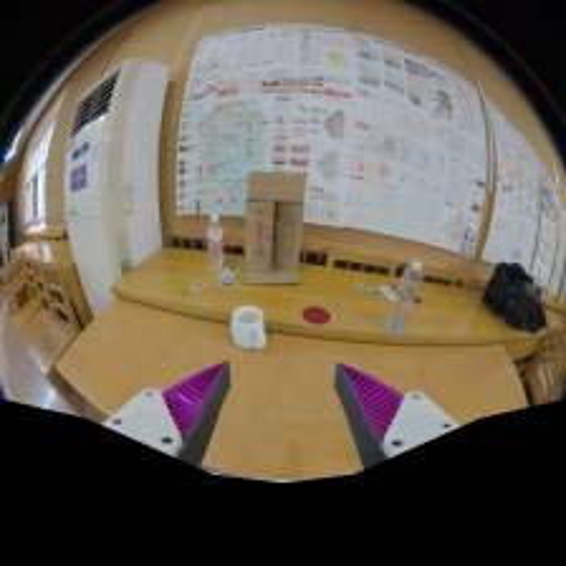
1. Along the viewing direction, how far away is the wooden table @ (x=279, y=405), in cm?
44.9 cm
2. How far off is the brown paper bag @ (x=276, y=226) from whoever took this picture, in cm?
86.2 cm
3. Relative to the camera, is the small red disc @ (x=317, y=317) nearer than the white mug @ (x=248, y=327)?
no
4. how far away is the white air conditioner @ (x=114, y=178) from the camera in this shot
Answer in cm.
60.9 cm
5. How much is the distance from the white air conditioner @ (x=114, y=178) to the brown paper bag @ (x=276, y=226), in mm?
727 mm
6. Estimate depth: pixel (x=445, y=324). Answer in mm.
676 mm
